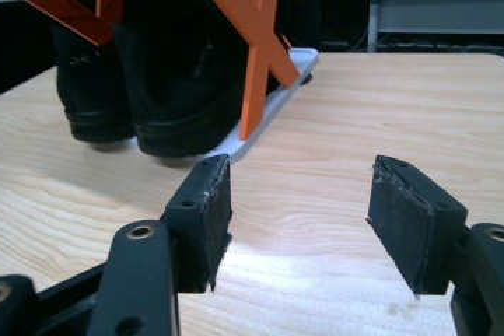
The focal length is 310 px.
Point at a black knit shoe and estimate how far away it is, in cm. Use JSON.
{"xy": [90, 76], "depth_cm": 31.1}
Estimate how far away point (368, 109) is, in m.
0.333
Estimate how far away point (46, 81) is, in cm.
56.5
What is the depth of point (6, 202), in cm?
31.6
